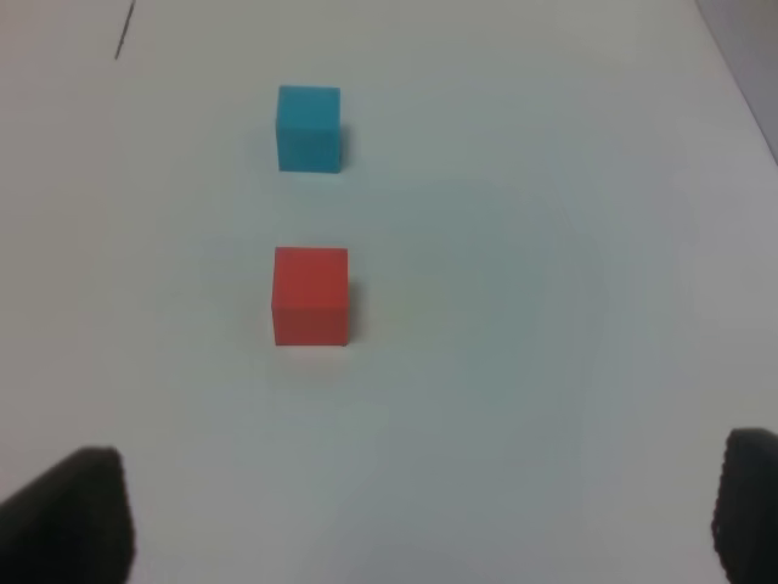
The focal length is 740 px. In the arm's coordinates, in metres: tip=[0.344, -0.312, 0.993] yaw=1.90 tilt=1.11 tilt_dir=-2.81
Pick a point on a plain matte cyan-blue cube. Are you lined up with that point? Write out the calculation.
Plain matte cyan-blue cube: pixel (309, 110)
Going straight down, the gripper lands: below the picture
Gap right in the picture ≈ -0.045 m
Gap up in the picture ≈ 0.345 m
Picture right, in the arm's axes = (cos(yaw), sin(yaw)) = (cos(1.90), sin(1.90)) = (-0.323, 0.946)
Picture up, in the arm's axes = (-sin(yaw), cos(yaw)) = (-0.946, -0.323)
Move = gap right · picture right + gap up · picture up = -0.045 · (-0.323, 0.946) + 0.345 · (-0.946, -0.323) = (-0.312, -0.154) m
Goal = tip + move = (0.344, -0.312) + (-0.312, -0.154) = (0.032, -0.466) m
Distance to move = √((-0.312)² + (-0.154)²) = 0.348 m
Lined up (within 0.02 m)? 0.348 ≥ 0.02, so no
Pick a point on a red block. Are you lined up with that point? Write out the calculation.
Red block: pixel (311, 274)
Going straight down, the gripper lands: below the picture
Gap right in the picture ≈ -0.037 m
Gap up in the picture ≈ 0.213 m
Picture right, in the arm's axes = (cos(yaw), sin(yaw)) = (cos(1.90), sin(1.90)) = (-0.323, 0.946)
Picture up, in the arm's axes = (-sin(yaw), cos(yaw)) = (-0.946, -0.323)
Move = gap right · picture right + gap up · picture up = -0.037 · (-0.323, 0.946) + 0.213 · (-0.946, -0.323) = (-0.190, -0.104) m
Goal = tip + move = (0.344, -0.312) + (-0.190, -0.104) = (0.154, -0.416) m
Distance to move = √((-0.190)² + (-0.104)²) = 0.217 m
Lined up (within 0.02 m)? 0.217 ≥ 0.02, so no
